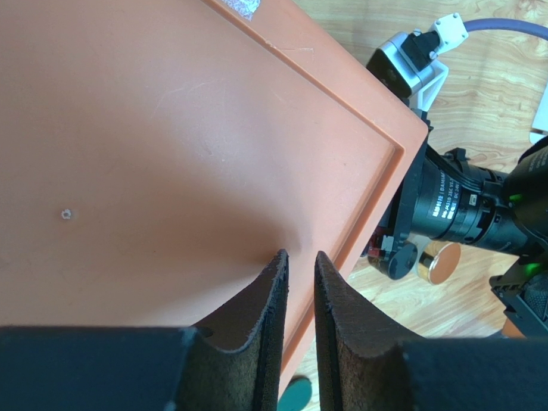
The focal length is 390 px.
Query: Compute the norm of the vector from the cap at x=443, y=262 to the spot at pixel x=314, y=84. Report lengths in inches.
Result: 14.3in
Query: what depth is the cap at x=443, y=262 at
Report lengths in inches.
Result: 16.6in
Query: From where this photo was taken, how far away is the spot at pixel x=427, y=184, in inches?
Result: 9.3in
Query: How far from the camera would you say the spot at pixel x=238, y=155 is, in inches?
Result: 4.7in
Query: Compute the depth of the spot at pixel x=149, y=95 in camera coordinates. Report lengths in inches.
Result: 3.9in
